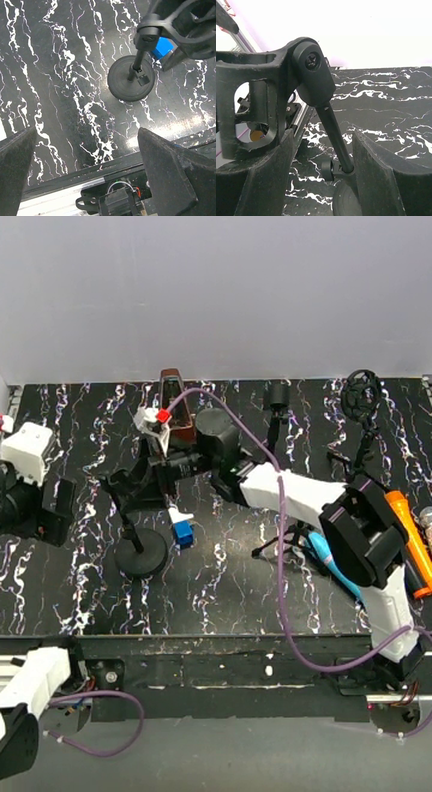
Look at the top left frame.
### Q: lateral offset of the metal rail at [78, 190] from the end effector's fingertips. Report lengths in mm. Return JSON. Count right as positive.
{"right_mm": -27}

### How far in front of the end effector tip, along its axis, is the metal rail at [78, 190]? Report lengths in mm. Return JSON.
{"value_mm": 50}

